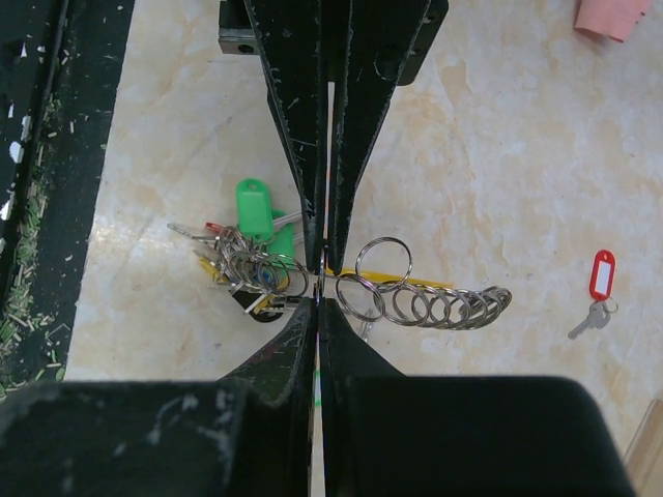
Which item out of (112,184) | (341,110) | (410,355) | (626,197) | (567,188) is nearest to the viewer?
(341,110)

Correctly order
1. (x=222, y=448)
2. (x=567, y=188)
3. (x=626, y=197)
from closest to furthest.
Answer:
(x=222, y=448) < (x=567, y=188) < (x=626, y=197)

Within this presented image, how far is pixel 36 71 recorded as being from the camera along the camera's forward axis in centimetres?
23.9

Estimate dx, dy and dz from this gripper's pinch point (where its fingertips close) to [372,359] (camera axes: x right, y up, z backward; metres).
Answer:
(0.013, -0.003, 0.060)

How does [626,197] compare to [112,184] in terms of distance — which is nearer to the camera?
[112,184]

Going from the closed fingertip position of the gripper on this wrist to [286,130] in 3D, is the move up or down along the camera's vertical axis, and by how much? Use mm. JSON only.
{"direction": "up", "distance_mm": 56}

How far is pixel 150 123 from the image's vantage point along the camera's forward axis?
0.26m

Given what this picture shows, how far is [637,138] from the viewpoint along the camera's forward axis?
15.80 inches

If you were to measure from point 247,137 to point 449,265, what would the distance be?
18.3 centimetres

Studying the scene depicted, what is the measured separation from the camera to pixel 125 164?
254 millimetres

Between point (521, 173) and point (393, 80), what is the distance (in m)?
0.29

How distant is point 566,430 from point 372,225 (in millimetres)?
276

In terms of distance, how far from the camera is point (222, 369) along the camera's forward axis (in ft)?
0.87

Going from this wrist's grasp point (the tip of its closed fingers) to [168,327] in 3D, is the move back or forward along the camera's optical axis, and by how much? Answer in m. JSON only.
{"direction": "forward", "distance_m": 0.108}

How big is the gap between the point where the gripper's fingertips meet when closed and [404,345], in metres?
0.18

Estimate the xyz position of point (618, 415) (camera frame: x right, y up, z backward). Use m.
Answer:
(0.271, -0.154, -0.378)

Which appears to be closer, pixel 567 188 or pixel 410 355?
pixel 410 355

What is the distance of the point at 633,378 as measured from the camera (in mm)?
386

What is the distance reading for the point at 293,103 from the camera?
0.374ft

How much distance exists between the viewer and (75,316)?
0.24 metres

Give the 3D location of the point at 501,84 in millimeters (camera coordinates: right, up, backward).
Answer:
(148, 146, -350)

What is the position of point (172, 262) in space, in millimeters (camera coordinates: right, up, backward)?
(-102, -7, -260)

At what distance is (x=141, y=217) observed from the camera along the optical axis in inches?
10.04

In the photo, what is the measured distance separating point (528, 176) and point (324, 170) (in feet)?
0.95

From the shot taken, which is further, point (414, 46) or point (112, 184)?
point (112, 184)

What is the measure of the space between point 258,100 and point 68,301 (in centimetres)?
18.1

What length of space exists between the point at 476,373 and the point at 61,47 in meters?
0.38
